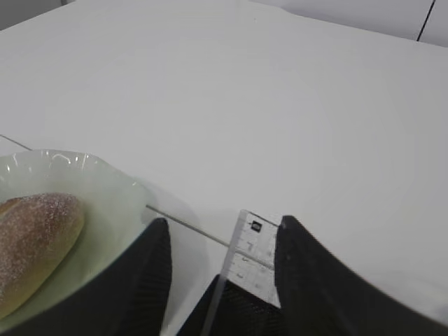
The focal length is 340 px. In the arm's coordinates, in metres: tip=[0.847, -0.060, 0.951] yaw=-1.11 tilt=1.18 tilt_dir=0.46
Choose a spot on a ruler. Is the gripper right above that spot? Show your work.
Ruler: pixel (252, 255)
Going straight down, the gripper lands at: (217, 329)
Error right in the picture ≈ 0.016 m
Error up in the picture ≈ 0.017 m
Picture right, in the arm's axes = (cos(yaw), sin(yaw)) = (cos(-1.11), sin(-1.11)) = (0.445, -0.896)
Picture up, in the arm's axes = (-sin(yaw), cos(yaw)) = (0.896, 0.445)
Move = error right × picture right + error up × picture up = 0.016 × (0.445, -0.896) + 0.017 × (0.896, 0.445) = (0.022, -0.007) m
Target = tip + move = (0.847, -0.060) + (0.022, -0.007) = (0.869, -0.067) m
Distance to move = √(0.022² + (-0.007)²) = 0.023 m
Lined up (within 0.02 m)? 0.023 ≥ 0.02, so no
